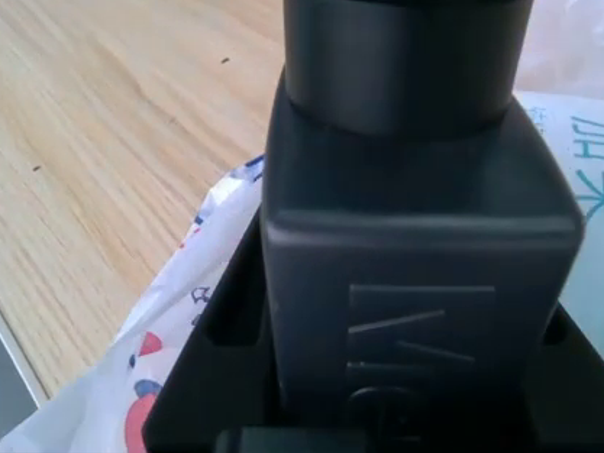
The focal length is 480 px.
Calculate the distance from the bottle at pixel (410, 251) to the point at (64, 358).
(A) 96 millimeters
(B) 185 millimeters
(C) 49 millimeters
(B) 185 millimeters
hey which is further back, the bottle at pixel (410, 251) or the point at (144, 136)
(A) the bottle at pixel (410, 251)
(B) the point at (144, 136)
(B) the point at (144, 136)
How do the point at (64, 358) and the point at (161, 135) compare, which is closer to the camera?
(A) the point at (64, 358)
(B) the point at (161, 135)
(A) the point at (64, 358)
